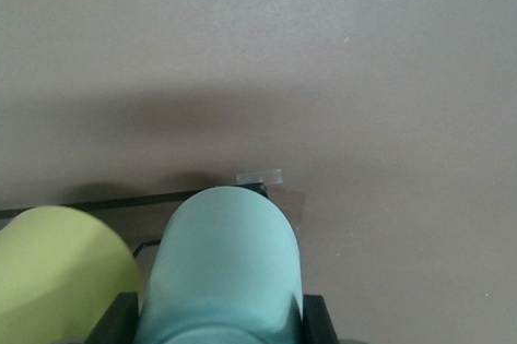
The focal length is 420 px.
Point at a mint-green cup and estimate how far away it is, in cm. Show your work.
Pixel: (222, 291)
Opposite edges: (143, 304), (303, 304)
Span in the image = 303 - 143 = 160 px
Actual span ≈ 5.5 cm
Distance = focal length * actual span / span in the image = 420 * 5.5 / 160 = 14.4 cm
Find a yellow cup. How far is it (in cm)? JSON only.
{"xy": [19, 280], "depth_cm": 16.2}
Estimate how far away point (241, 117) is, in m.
0.273
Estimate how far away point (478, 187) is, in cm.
29.4
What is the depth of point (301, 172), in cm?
28.5
